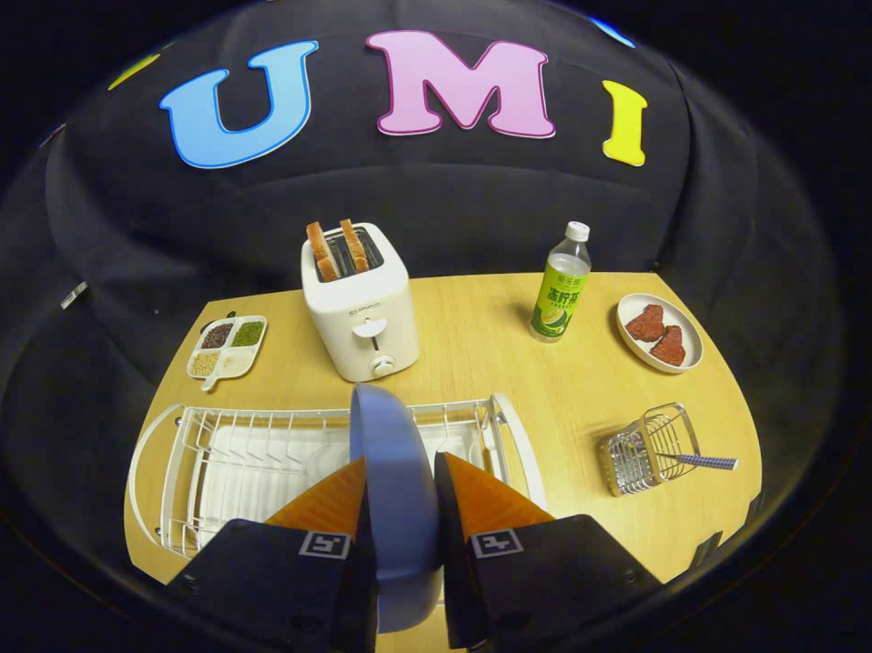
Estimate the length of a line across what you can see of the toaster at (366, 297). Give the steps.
True size: about 11.3 cm
Endpoints: (307, 308), (410, 290)
Apparent size = sqrt((410 - 307)^2 + (308 - 290)^2) = 105 px
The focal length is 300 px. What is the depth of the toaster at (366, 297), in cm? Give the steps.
Distance = focal length * true size / apparent size = 300 * 11.3 / 105 = 32.3 cm
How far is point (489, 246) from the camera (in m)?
0.60
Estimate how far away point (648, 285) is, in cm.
54.3
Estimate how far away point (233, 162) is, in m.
0.37
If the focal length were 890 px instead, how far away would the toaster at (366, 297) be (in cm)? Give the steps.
Distance = focal length * true size / apparent size = 890 * 11.3 / 105 = 95.8 cm
